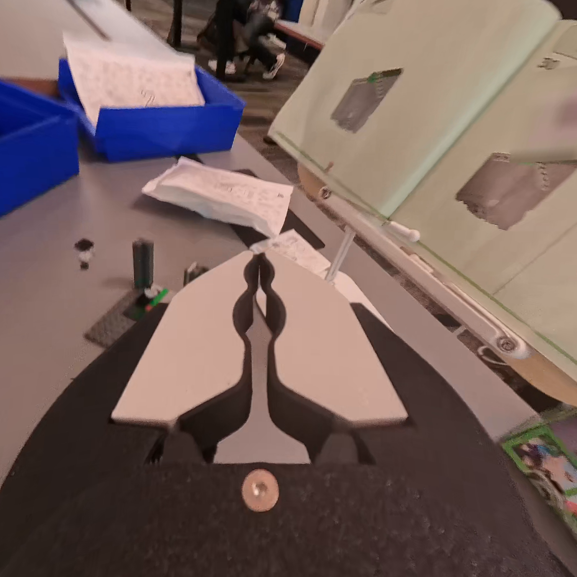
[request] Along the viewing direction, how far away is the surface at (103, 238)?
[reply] 39.8 cm
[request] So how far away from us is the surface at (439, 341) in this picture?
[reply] 47.0 cm
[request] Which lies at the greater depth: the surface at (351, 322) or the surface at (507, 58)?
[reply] the surface at (507, 58)
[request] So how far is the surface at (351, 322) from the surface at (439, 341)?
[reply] 43.0 cm
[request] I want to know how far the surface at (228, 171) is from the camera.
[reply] 59.7 cm
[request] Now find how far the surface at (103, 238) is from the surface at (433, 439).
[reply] 45.0 cm
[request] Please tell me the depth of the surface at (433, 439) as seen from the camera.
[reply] 6.5 cm
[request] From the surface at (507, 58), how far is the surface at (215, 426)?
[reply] 30.3 cm
